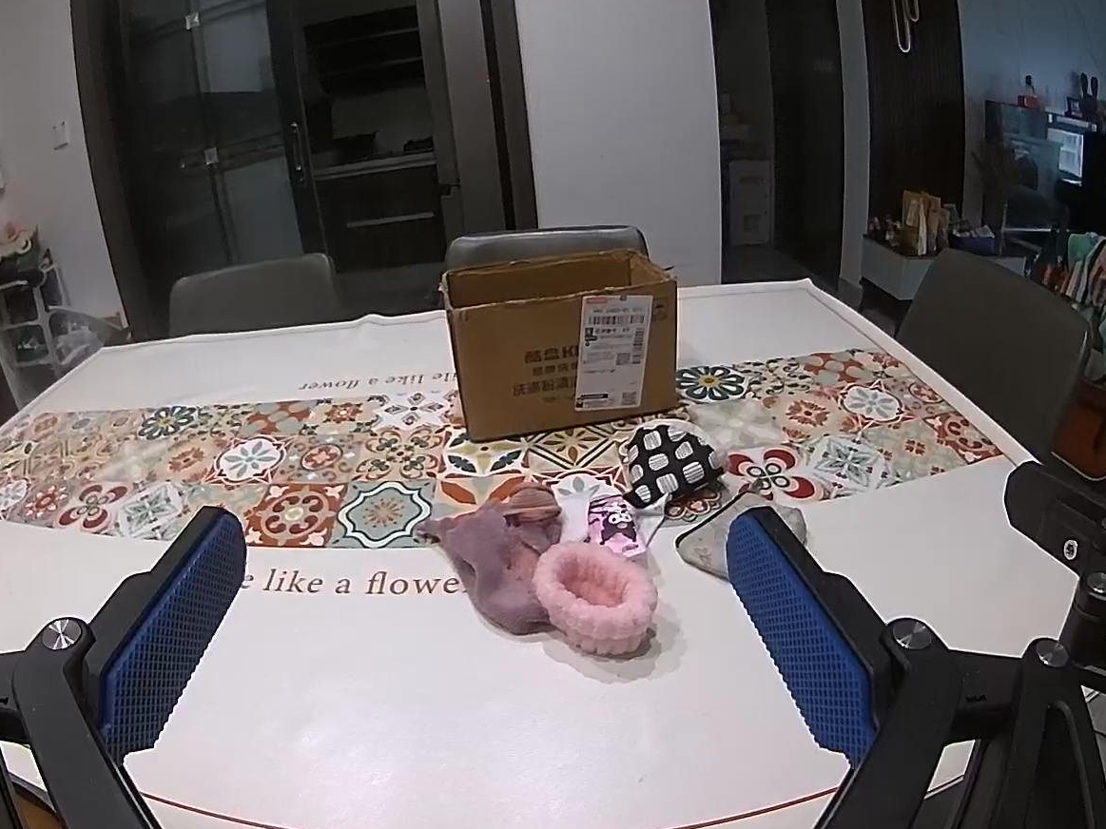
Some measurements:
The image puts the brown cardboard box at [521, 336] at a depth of 563 millimeters.
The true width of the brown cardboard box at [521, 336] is 226 millimeters.
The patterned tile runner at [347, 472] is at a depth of 580 millimeters.
